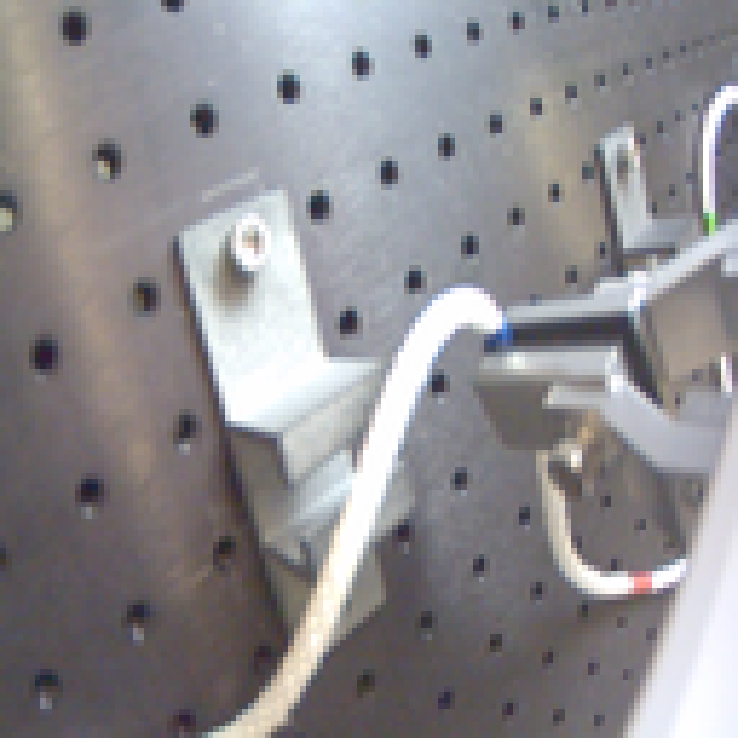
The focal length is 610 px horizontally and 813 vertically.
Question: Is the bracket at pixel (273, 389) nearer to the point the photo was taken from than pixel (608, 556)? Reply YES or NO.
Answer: YES

